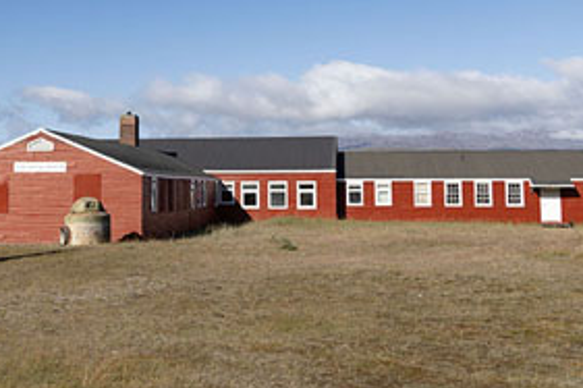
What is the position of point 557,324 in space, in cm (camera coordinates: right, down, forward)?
(498, 245, 1652)

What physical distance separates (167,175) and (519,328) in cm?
2752

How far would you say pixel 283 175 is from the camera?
176 ft

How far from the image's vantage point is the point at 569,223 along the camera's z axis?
5268 cm

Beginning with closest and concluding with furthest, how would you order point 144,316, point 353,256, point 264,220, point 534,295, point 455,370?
point 455,370, point 144,316, point 534,295, point 353,256, point 264,220

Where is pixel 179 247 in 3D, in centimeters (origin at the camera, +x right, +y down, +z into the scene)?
(-480, 231, 3382)

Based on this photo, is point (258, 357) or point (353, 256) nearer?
point (258, 357)

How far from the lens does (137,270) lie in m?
24.9

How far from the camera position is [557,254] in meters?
30.3

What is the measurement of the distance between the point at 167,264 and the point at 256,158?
28802 mm

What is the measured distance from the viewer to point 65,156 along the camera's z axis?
124 ft

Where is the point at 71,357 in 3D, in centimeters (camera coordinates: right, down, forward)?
(-338, 253, 1210)

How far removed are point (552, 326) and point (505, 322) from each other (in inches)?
33.4

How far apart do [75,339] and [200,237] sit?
88.5 feet

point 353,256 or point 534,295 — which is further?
point 353,256

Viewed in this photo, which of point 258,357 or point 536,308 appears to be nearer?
point 258,357

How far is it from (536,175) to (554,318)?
38.5 metres

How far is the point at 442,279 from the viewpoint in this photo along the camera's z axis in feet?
76.6

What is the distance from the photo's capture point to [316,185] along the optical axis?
53141 mm

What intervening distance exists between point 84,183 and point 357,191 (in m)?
22.2

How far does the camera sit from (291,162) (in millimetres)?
54187

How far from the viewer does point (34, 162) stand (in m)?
37.8

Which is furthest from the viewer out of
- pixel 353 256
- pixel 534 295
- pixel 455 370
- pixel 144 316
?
pixel 353 256
